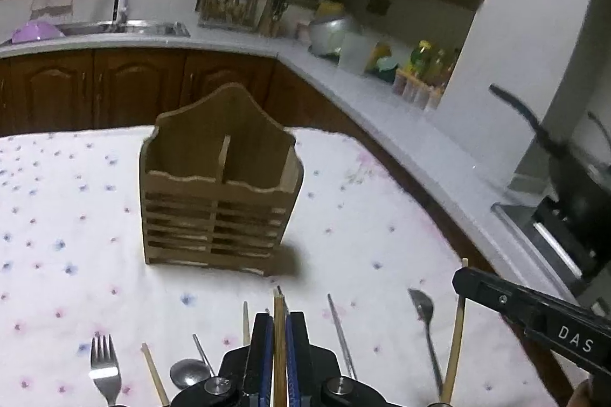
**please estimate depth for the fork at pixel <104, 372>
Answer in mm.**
240 millimeters

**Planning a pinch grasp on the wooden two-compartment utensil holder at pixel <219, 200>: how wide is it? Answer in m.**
0.144 meters

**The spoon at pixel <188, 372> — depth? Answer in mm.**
264 millimeters

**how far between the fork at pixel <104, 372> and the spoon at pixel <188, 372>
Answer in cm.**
7.4 centimeters

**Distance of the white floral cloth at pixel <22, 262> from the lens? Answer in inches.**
11.4 inches

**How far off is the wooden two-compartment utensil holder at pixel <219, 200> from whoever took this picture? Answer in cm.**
29.7 centimeters

